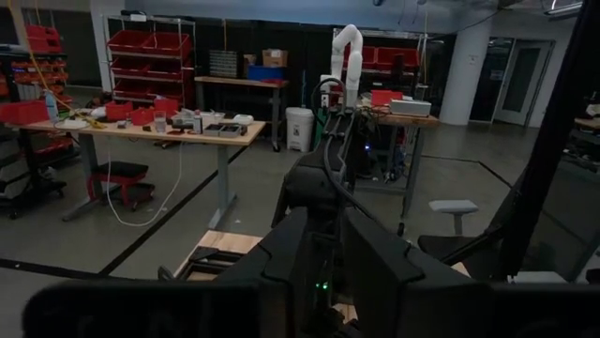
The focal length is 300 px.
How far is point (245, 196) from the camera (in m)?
3.246
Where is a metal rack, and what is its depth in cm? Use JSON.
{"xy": [113, 56], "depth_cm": 478.3}
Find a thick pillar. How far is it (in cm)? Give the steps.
Position in the image: (469, 66)
Opposite edges: (454, 124), (475, 26)
Span in the image = √((475 − 454)² + (124 − 26)²) = 100 px
Real span ≈ 174.8 cm
Distance = focal length × real span / span in the image = 300 × 174.8 / 100 = 524.4 cm
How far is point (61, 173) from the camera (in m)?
3.448
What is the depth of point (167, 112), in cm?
260.1
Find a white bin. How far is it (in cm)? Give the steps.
Position in the image: (298, 129)
Opposite edges: (299, 107), (299, 150)
Span in the image = 150 − 107 = 43 px
Real span ≈ 67.5 cm
Distance = focal length × real span / span in the image = 300 × 67.5 / 43 = 470.9 cm
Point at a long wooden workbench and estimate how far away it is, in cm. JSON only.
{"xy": [142, 132], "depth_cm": 225.5}
